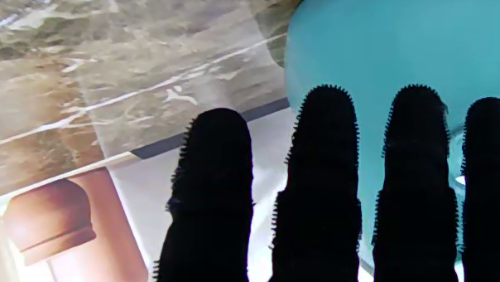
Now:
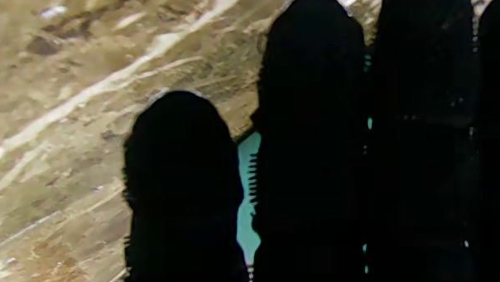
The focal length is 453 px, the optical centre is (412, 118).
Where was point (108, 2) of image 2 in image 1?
out of view
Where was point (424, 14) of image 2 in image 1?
moved
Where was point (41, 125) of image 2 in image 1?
out of view
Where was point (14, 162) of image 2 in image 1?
out of view
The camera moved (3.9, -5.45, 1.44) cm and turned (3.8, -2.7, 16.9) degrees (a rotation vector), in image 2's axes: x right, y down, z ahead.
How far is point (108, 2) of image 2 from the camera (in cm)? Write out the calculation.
Match in image 1: out of view, so can't triangulate
Depth ≈ 9.5 cm
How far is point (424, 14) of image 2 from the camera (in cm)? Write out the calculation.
Match in image 1: it moved, so can't triangulate
Depth ≈ 8.2 cm
